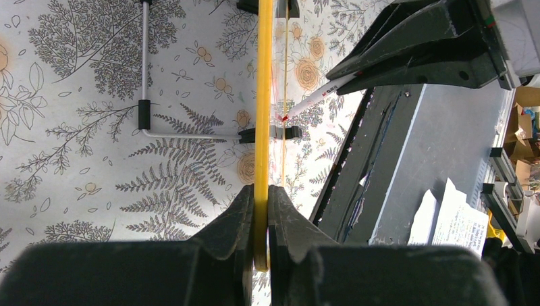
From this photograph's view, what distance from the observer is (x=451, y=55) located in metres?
0.181

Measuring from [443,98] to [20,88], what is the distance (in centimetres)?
68.1

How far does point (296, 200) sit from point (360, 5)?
314 millimetres

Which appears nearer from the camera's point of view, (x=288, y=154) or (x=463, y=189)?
(x=288, y=154)

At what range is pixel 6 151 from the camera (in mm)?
207

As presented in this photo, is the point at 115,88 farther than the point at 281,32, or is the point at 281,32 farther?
the point at 281,32

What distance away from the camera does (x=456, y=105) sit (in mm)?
649

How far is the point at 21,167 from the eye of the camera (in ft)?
0.696

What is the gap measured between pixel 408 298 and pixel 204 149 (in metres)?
0.279

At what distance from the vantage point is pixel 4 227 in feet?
0.678

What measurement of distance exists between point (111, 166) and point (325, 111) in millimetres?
271

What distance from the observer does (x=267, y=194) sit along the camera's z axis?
0.382 feet

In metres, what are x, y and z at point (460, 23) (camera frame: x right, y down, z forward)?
(0.106, -0.072, 0.161)

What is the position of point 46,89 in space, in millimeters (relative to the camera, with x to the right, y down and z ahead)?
(-172, -49, 220)

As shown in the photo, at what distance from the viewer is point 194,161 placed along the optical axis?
290 mm

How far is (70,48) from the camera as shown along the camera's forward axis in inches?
9.00

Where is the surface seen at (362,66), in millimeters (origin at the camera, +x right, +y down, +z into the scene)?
(74, -69, 232)

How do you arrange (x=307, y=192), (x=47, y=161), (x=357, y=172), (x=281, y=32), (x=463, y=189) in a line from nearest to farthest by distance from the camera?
1. (x=47, y=161)
2. (x=281, y=32)
3. (x=307, y=192)
4. (x=357, y=172)
5. (x=463, y=189)

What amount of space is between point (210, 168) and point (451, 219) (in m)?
0.561

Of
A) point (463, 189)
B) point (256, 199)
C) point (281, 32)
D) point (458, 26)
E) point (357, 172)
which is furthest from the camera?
point (463, 189)

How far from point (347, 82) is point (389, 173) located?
289mm

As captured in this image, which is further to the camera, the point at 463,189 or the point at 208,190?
the point at 463,189

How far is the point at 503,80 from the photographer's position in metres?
0.181
